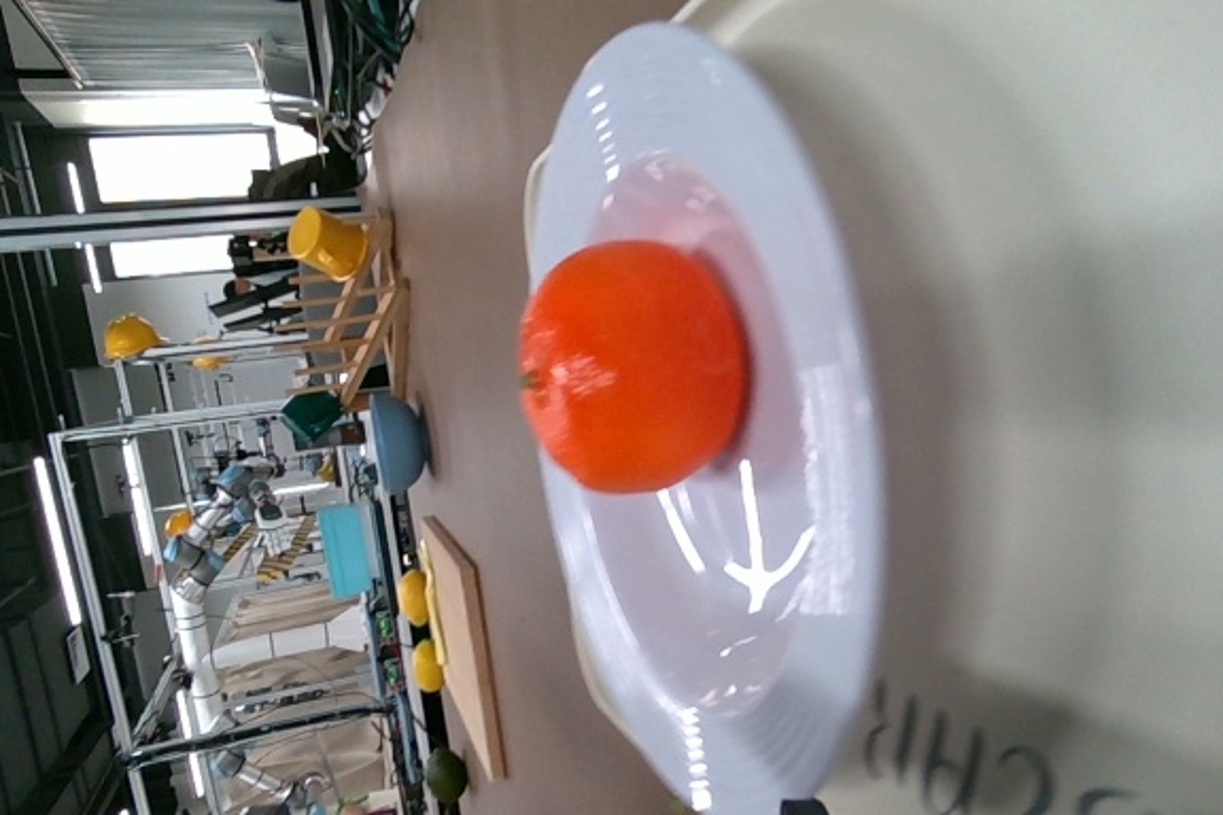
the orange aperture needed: 0.067 meters.
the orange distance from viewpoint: 0.224 meters.
